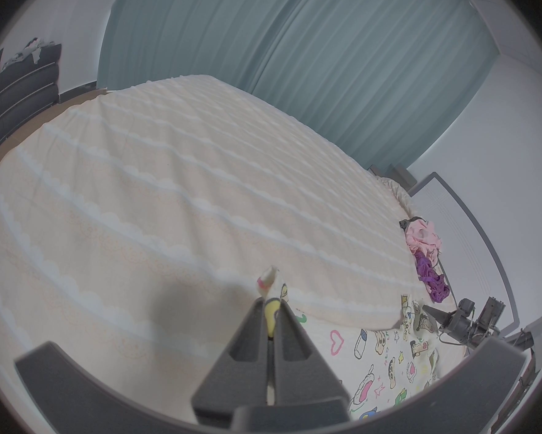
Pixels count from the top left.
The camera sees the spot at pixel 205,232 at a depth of 17.5 cm.
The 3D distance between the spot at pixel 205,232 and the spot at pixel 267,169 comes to 20.5 cm.
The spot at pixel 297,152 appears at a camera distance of 49.1 cm.
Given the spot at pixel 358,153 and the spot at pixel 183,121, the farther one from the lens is the spot at pixel 358,153.
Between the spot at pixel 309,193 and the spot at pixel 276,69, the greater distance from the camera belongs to the spot at pixel 276,69.
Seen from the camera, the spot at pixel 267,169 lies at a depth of 33.0 cm.
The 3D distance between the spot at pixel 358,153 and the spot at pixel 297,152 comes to 118.1 cm.
